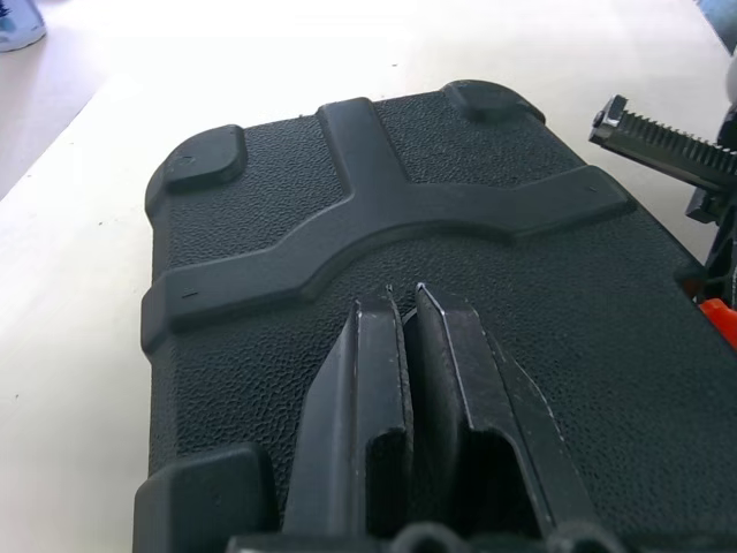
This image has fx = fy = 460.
- Can you tell me whether point [489, 480] or point [324, 282] is closer to the camera? Answer in a sentence.
- Point [489, 480] is the nearer one.
- Which is nearer to us in this shot, point [675, 453] or point [411, 115]? Tell me briefly.
- Going with point [675, 453].
- From this vantage point, how far off is point [456, 118]? No need to be exact. Tell me briefly.
- About 14 cm from the camera.
- Need the closer of point [715, 166] and point [189, 381] to the camera. Answer in a sentence.
- Point [189, 381] is nearer the lens.
